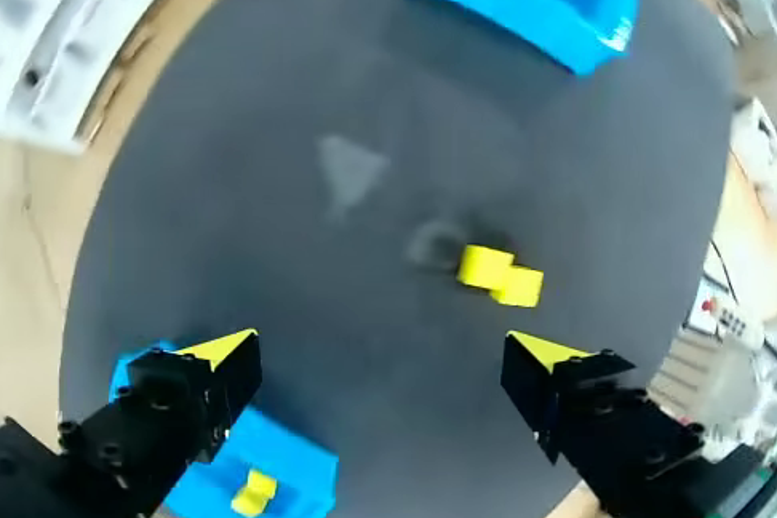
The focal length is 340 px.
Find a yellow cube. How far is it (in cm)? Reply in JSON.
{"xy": [483, 266], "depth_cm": 25.1}
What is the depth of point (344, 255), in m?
0.286
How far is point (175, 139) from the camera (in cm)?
29.7
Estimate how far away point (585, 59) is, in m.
0.255
